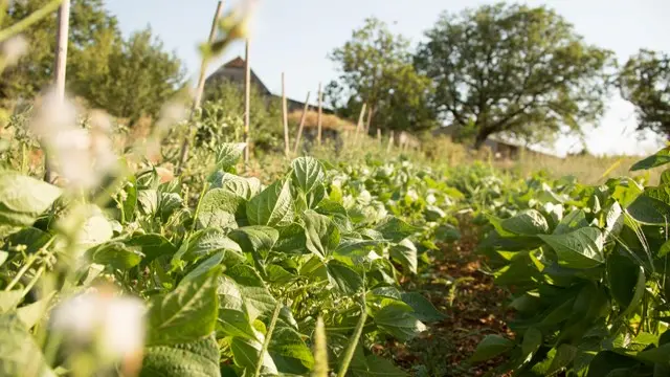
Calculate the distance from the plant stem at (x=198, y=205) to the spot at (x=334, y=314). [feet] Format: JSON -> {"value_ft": 1.6}
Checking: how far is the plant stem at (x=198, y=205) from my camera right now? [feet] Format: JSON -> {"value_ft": 5.5}
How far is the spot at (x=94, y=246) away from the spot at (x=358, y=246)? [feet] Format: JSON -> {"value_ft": 1.9}
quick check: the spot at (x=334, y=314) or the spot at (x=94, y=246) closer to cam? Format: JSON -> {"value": "spot at (x=94, y=246)"}
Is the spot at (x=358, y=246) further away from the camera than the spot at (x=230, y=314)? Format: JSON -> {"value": true}
